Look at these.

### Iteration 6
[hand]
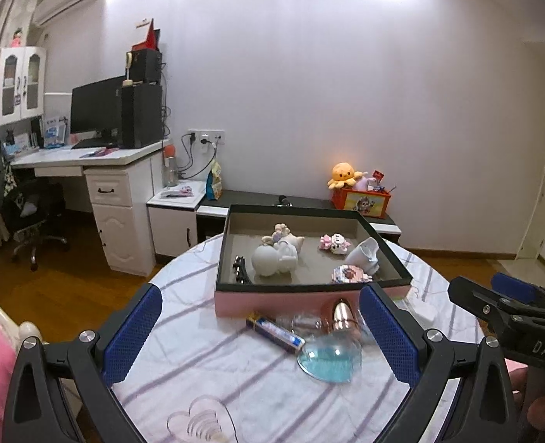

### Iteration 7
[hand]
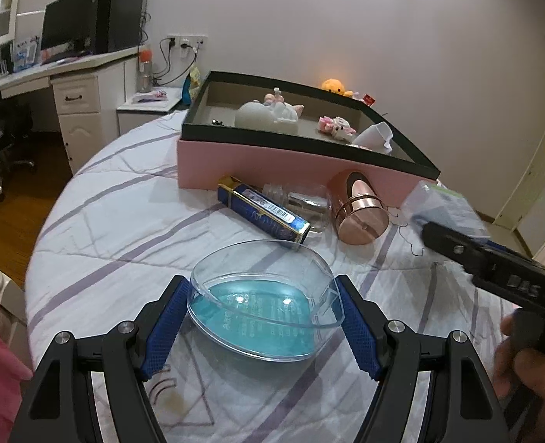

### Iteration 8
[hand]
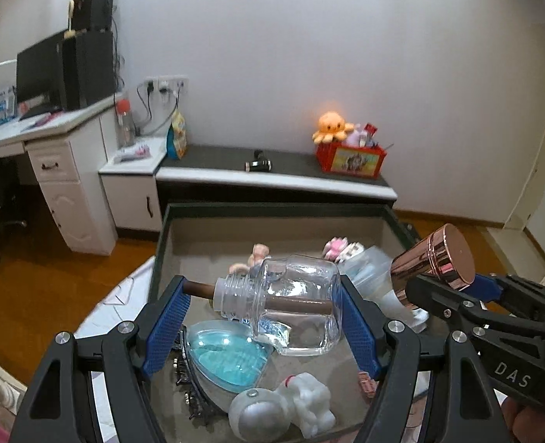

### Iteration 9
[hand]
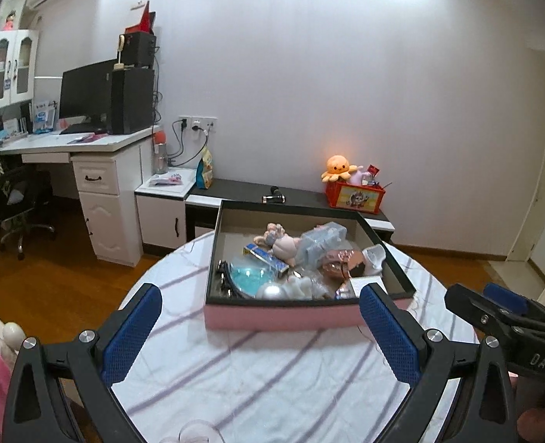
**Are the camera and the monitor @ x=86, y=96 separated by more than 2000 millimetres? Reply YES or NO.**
NO

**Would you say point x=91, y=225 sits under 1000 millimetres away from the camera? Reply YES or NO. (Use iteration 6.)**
NO

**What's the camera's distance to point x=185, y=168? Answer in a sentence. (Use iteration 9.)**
Looking through the camera, point x=185, y=168 is about 1448 millimetres away.

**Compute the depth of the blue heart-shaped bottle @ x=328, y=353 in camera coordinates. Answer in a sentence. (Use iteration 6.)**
Looking through the camera, the blue heart-shaped bottle @ x=328, y=353 is about 245 millimetres away.

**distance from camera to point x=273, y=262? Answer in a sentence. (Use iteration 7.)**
The range from the camera to point x=273, y=262 is 126 millimetres.

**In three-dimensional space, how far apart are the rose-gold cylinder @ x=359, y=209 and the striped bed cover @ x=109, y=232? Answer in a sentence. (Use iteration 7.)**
From the rose-gold cylinder @ x=359, y=209 to the striped bed cover @ x=109, y=232 it is 186 millimetres.

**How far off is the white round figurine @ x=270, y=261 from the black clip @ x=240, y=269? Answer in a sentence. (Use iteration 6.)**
The black clip @ x=240, y=269 and the white round figurine @ x=270, y=261 are 52 millimetres apart.

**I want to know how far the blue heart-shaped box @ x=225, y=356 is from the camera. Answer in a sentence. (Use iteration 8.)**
The distance between the lens and the blue heart-shaped box @ x=225, y=356 is 177 millimetres.

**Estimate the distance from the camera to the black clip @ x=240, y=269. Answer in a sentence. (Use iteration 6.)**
The distance between the lens and the black clip @ x=240, y=269 is 366 millimetres.

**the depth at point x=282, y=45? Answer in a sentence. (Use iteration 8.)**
Judging by eye, point x=282, y=45 is 942 millimetres from the camera.

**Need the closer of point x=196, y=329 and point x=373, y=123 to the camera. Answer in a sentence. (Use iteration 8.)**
Checking point x=196, y=329 against point x=373, y=123, the one with less depth is point x=196, y=329.

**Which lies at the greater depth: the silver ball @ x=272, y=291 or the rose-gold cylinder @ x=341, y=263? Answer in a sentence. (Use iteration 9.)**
Of the silver ball @ x=272, y=291 and the rose-gold cylinder @ x=341, y=263, the more distant from the viewpoint is the rose-gold cylinder.

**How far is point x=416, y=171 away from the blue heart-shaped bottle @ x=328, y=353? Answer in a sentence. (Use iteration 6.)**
The estimated distance from the blue heart-shaped bottle @ x=328, y=353 to point x=416, y=171 is 1643 millimetres.

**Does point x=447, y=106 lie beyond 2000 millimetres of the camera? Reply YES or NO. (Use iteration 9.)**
NO

